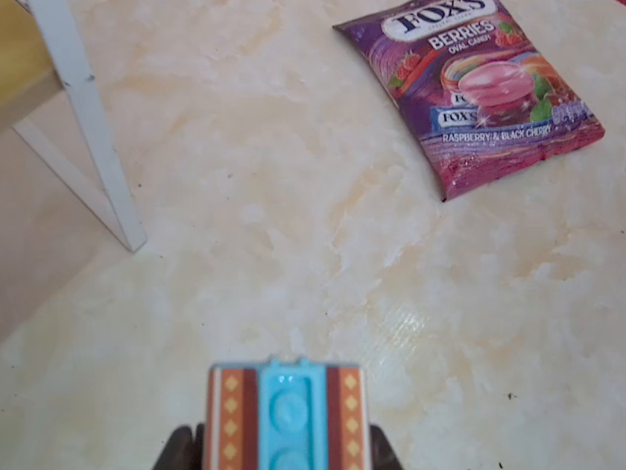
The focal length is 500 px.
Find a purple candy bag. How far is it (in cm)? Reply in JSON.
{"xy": [491, 112], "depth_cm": 34.0}
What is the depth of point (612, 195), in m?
0.346
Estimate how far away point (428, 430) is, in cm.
26.9
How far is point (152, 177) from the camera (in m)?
0.338
